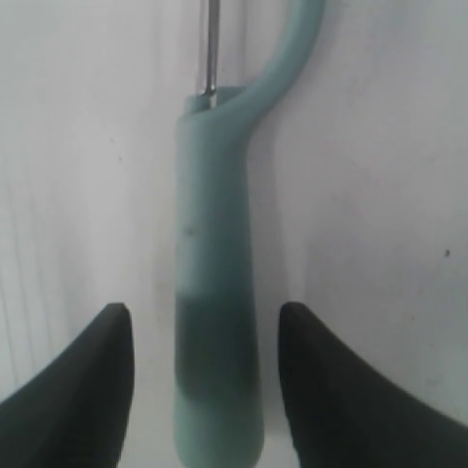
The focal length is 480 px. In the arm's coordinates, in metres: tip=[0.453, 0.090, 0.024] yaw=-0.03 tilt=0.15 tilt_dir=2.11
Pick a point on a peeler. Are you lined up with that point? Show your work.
Peeler: pixel (218, 418)
Where the gripper would land: (206, 348)
Offset right in the picture: about 0.005 m
Offset up in the picture: about -0.018 m
Picture right, in the arm's axes = (cos(yaw), sin(yaw)) = (cos(-0.03), sin(-0.03)) = (1.000, -0.030)
Picture up, in the arm's axes = (-sin(yaw), cos(yaw)) = (0.030, 1.000)
Move = offset right * picture right + offset up * picture up = 0.005 * (1.000, -0.030) + (-0.018) * (0.030, 1.000) = (0.004, -0.018) m
New position = tip + move = (0.453, 0.090) + (0.004, -0.018) = (0.457, 0.072) m
Distance to move = sqrt(0.004^2 + (-0.018)^2) = 0.018 m
Lined up (within 0.02 m)? 0.018 < 0.02, so yes
